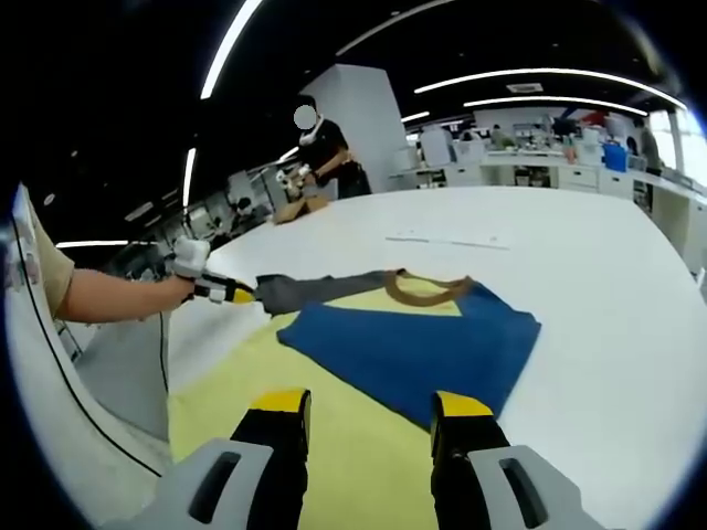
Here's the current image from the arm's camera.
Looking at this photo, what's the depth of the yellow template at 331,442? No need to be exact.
From the lens, the yellow template at 331,442 is about 0.16 m away.
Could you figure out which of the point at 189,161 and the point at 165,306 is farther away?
Comparing the point at 189,161 with the point at 165,306, the object at greater depth is the point at 189,161.
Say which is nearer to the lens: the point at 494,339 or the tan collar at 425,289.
Looking at the point at 494,339 and the tan collar at 425,289, the camera sits closer to the point at 494,339.
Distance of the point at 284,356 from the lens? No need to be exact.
The point at 284,356 is at a depth of 0.28 m.
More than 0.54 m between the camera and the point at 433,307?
No
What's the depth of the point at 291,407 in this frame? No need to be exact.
Seen from the camera, the point at 291,407 lies at a depth of 0.08 m.
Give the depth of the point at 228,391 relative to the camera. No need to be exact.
Along the camera's viewing axis, the point at 228,391 is 0.24 m out.
